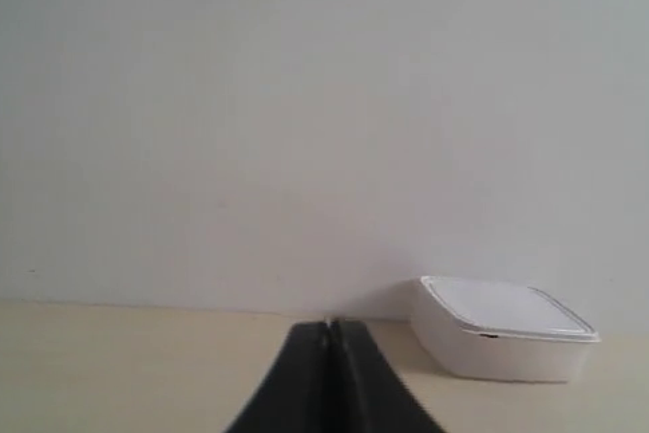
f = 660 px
### What's the biggest dimension of the white container? Answer in a sentence.
It's 20.2cm long.

